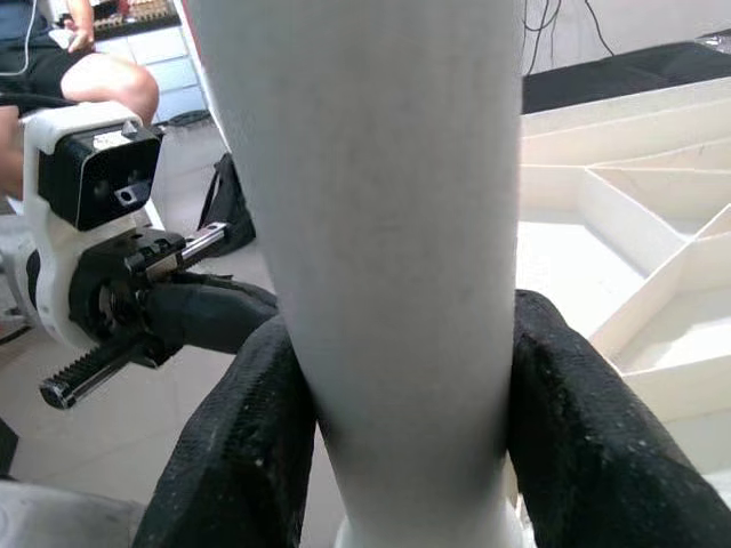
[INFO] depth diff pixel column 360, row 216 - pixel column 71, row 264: -173 mm
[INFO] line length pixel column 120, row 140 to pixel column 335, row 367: 195 mm
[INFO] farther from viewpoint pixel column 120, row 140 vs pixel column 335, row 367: pixel column 120, row 140
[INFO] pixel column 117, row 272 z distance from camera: 221 mm
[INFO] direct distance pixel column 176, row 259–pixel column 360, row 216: 211 mm
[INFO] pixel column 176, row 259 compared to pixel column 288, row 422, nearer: pixel column 288, row 422
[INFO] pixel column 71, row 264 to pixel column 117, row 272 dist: 26 mm
